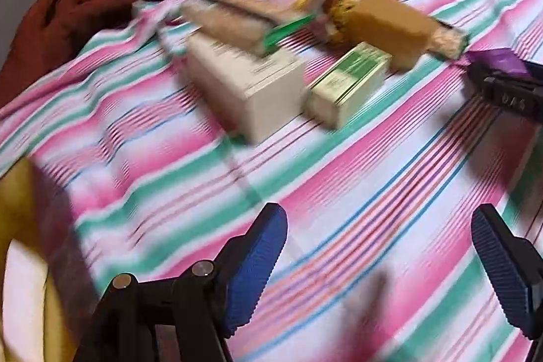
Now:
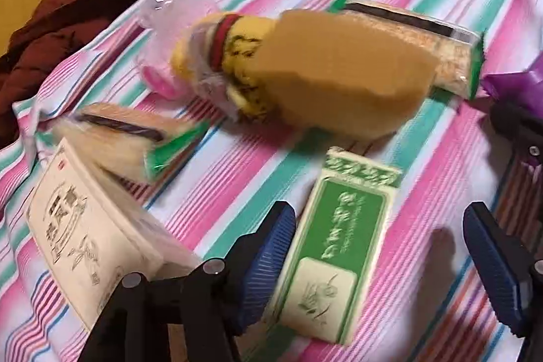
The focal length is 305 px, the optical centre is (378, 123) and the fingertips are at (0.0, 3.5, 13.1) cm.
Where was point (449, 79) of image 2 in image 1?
[447, 48]
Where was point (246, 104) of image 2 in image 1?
[336, 33]
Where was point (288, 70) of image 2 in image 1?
[369, 13]
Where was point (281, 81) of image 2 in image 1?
[362, 19]
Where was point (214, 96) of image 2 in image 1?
[316, 27]
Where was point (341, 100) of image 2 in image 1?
[389, 33]
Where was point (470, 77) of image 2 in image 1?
[459, 50]
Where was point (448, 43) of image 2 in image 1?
[450, 31]
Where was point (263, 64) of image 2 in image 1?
[360, 10]
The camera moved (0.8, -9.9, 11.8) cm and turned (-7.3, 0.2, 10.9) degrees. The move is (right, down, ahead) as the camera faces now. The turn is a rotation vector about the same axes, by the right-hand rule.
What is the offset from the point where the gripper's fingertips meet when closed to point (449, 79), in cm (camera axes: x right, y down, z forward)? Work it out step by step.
In image 1: (447, 48)
Lens distortion: too large to triangulate
Estimated depth ~ 16.6 cm
Right of the camera = (x - centre x) * depth / focal length = (449 - 378) * 16.6 / 305 = 3.9 cm
Down from the camera = (y - centre y) * depth / focal length = (79 - 123) * 16.6 / 305 = -2.4 cm
Offset = (right, down, depth) - fingertips = (3.9, -2.4, 16.6) - (0.0, 3.5, 13.1) = (3.9, -5.9, 3.5) cm
If I closed now, would that point be between the fingertips? no
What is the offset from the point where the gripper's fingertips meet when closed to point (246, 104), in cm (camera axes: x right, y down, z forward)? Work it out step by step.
In image 1: (336, 33)
Lens distortion: small
With the camera's turn undone = (336, 33) rotated by (7.3, -0.2, -10.9) degrees = (312, -1)
Parallax in y = -1 - 104 = -105 px
Pixels from centre = -1 - 123 = -124 px
Depth = (focal length * move down - pixels from centre * move ahead) / parallax = (305 * (-9.9) - (-124) * 11.8) / (-105) = (-3019.5 - (-1463.2)) / (-105) = -1556.3 / (-105) = 14.8 cm
Right of the camera ~ -6.9 cm
Down from the camera ~ -1.0 cm
Offset = (right, down, depth) - fingertips = (-6.9, -1.0, 14.8) - (0.0, 3.5, 13.1) = (-6.9, -4.5, 1.7) cm
If I closed now, would that point be between the fingertips? no
